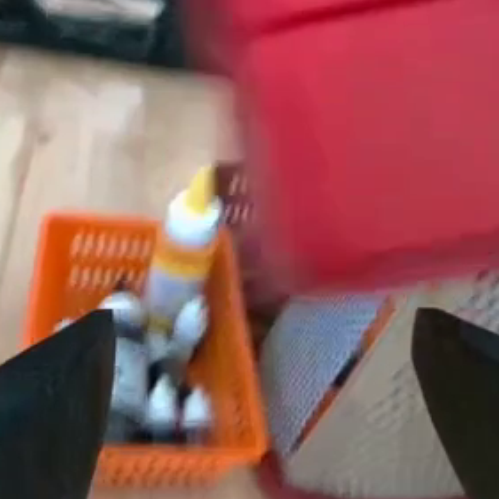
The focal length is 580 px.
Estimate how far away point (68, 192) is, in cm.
44.4
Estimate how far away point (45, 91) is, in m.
0.541
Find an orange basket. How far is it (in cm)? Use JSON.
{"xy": [95, 247], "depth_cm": 35.4}
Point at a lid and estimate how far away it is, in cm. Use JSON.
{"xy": [435, 79], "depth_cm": 8.4}
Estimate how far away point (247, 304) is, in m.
0.359
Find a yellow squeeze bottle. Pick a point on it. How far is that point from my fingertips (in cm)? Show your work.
Where the fingertips would meet: at (262, 334), depth ~ 10.9 cm
Yellow squeeze bottle: at (178, 267), depth ~ 31.5 cm
Forward = object depth - fingertip depth = 31.5 - 10.9 = 20.6 cm
Right of the fingertips ~ -2.6 cm
Down from the fingertips ~ -0.2 cm
Total distance = sqrt(forward**2 + right**2 + down**2) = sqrt(20.6**2 + (-2.6)**2 + (-0.2)**2) = 20.8 cm
